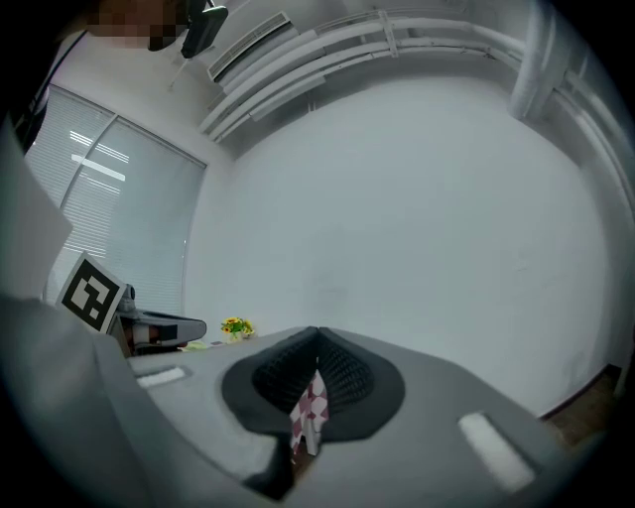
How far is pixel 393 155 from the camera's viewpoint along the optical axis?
69.5 cm

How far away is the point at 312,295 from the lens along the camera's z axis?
755mm

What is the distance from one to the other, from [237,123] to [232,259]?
1.388 m

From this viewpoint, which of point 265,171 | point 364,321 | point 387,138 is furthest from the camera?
point 265,171

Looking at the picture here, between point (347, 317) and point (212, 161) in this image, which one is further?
point (212, 161)

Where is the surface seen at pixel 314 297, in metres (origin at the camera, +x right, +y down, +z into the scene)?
(-0.029, 0.221, 0.748)

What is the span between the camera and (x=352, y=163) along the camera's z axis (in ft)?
2.607

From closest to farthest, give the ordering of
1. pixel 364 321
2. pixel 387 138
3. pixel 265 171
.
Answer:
1. pixel 364 321
2. pixel 387 138
3. pixel 265 171

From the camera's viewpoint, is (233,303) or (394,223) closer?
(394,223)

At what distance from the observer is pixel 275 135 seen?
1.226 m

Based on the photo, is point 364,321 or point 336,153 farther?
point 336,153

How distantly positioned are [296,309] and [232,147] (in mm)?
2035

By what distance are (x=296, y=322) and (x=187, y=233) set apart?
1151 mm

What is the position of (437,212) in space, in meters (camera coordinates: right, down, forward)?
(0.528, -0.184, 0.565)

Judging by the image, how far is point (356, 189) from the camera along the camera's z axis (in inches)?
29.73

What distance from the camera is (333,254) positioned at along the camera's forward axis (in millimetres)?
745

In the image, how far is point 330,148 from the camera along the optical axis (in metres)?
0.888

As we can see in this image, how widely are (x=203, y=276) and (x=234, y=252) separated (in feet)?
1.236

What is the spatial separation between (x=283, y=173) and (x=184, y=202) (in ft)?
3.012

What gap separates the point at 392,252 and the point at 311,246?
41.2 cm

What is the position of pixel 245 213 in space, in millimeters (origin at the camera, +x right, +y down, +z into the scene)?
(-603, -325, 1131)

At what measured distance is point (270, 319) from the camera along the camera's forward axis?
83.8cm

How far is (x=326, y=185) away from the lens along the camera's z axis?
0.843 meters
